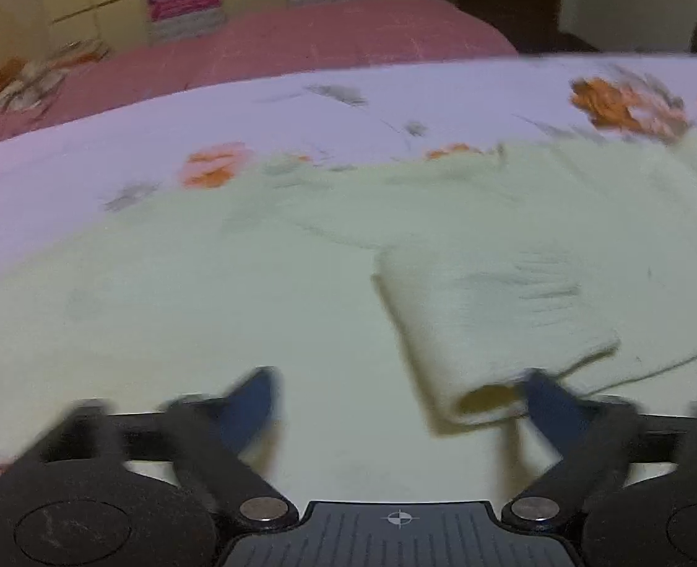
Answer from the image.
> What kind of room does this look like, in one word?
Bedroom
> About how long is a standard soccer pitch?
About 105 metres
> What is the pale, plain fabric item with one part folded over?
A piece of clothing
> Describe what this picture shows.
A gripper with two dark fingers is held over a pale, partly folded garment spread on a white sheet with orange and grey flowers.
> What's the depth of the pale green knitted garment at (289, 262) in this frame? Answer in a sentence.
Its depth is about 249 millimeters.
